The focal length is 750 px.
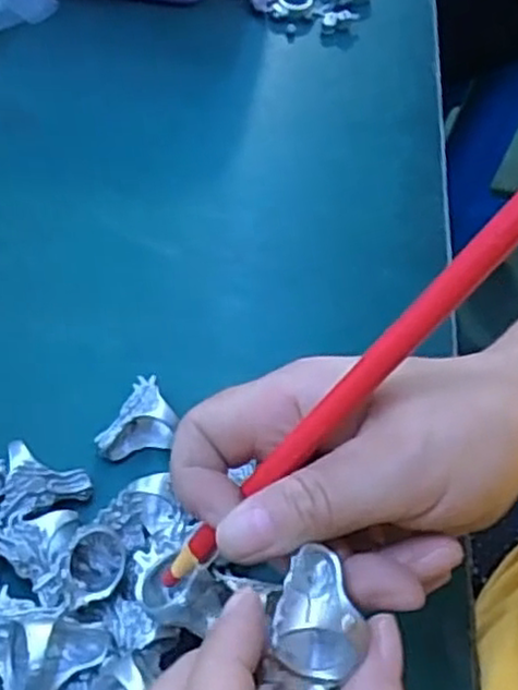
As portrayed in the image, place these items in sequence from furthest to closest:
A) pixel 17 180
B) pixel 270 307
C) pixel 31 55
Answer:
pixel 31 55 > pixel 17 180 > pixel 270 307

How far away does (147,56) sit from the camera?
521 millimetres

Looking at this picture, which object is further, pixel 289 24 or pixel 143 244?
pixel 289 24

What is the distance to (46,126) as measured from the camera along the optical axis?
0.471 m

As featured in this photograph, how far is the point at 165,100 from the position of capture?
495 millimetres

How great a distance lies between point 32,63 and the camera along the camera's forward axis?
507 millimetres

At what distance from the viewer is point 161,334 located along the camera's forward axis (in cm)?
37.9

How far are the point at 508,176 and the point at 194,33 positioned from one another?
3.400 feet

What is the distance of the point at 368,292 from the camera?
409 millimetres

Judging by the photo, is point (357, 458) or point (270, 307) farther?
point (270, 307)

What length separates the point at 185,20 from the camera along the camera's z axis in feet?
1.792

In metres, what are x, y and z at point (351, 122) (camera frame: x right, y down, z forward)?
(0.060, -0.144, 0.490)

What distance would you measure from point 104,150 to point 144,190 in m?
0.044

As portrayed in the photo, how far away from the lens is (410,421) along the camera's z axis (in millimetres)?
216

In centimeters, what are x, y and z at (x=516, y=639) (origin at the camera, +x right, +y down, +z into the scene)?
(9.3, 10.7, 28.5)

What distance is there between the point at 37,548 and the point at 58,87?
1.106ft

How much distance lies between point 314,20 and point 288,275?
9.50 inches

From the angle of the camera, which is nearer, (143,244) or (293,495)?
(293,495)

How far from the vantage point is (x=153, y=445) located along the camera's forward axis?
33.7cm

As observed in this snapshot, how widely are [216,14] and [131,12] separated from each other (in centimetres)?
6.6

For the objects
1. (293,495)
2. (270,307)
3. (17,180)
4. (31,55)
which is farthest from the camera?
(31,55)

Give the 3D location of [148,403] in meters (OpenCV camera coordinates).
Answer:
(-0.048, 0.025, 0.326)

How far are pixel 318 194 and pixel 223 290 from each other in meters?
0.094
